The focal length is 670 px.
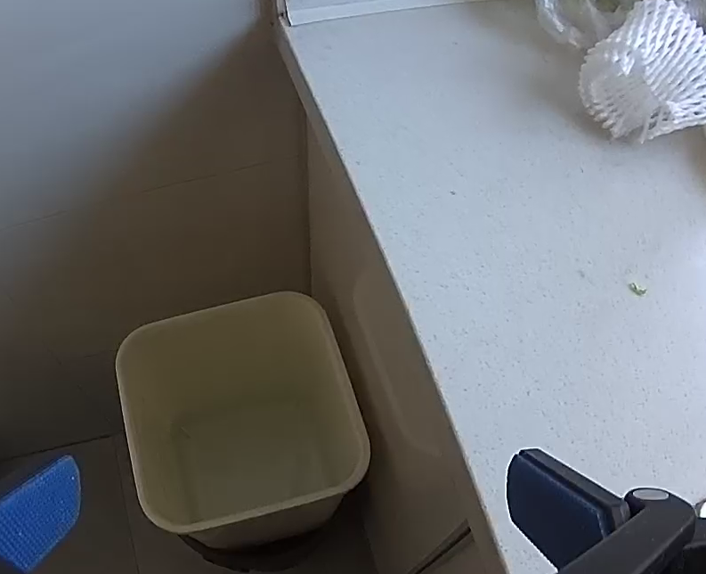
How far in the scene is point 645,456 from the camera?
286 mm

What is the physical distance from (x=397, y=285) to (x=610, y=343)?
112mm

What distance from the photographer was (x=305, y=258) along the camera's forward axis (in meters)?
0.727

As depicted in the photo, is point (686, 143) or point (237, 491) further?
point (237, 491)

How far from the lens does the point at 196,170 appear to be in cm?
55.9

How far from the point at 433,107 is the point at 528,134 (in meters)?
0.060

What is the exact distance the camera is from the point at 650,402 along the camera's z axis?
0.300 m

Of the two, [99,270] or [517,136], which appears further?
[99,270]

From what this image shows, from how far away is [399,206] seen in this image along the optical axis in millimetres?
355

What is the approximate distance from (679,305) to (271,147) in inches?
14.45

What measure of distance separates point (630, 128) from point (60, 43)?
38.2cm

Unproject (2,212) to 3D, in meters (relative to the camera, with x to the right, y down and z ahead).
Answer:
(-0.301, -0.066, 0.515)

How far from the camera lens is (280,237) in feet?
2.238

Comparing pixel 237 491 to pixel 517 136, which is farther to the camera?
pixel 237 491

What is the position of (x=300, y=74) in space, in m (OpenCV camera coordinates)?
(-0.032, -0.137, 0.414)

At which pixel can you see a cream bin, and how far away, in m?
(240,414), 0.768 m

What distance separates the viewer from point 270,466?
29.02 inches

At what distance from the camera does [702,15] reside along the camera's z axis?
1.335 feet
